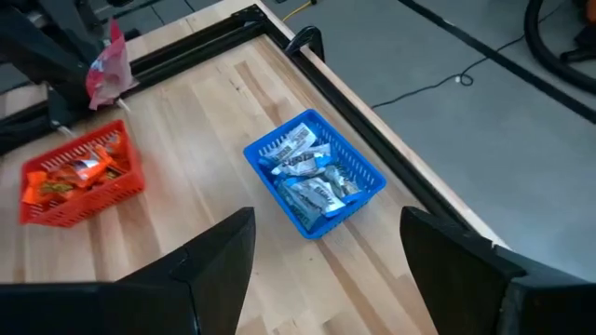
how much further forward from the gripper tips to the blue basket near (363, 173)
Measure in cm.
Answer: Close to 25 centimeters.
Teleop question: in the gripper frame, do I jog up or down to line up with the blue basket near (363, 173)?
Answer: It's down.
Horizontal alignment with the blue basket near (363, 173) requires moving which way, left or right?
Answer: Right, no doubt.
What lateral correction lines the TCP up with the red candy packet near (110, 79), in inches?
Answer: 6 inches left, more or less.
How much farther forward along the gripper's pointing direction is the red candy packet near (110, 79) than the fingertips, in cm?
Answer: About 14 centimeters, forward only.
